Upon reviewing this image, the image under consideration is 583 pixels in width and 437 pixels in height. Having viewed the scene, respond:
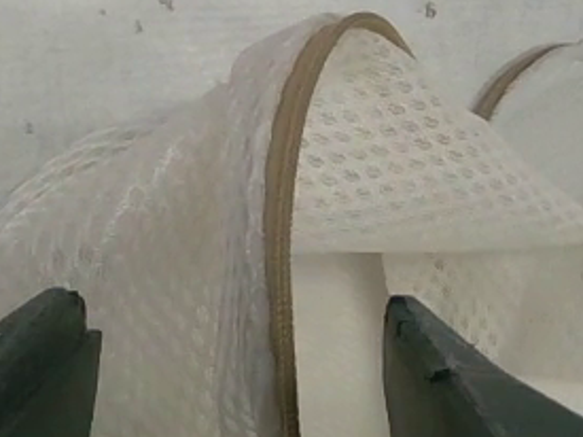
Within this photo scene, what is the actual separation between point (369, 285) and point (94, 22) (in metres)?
0.100

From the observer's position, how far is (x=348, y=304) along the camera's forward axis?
0.251m

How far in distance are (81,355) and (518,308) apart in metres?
0.132

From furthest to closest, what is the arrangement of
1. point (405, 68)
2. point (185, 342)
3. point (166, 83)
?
point (166, 83) > point (405, 68) > point (185, 342)

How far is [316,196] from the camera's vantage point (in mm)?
182

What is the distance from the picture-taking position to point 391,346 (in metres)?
0.136

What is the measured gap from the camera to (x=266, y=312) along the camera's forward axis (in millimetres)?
138

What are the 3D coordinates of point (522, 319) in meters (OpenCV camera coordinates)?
(0.059, 0.026, 0.236)

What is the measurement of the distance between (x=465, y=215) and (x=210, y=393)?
0.077 m

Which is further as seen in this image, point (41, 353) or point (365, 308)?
point (365, 308)

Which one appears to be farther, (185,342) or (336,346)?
(336,346)

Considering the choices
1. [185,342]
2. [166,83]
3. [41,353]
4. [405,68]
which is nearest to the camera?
[41,353]

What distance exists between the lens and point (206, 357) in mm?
151

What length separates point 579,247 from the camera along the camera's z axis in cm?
22.6

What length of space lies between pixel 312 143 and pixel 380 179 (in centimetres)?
1.8

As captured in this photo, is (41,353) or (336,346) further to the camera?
(336,346)

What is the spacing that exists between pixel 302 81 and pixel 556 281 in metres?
0.111

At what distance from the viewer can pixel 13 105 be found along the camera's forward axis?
0.695 ft

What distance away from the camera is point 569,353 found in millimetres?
237

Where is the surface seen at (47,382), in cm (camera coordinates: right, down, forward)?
(-3.1, 2.1, 11.6)

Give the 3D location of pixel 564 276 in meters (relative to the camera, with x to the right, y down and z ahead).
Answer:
(0.068, 0.014, 0.230)

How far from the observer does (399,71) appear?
193mm

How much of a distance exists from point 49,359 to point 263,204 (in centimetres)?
4.0
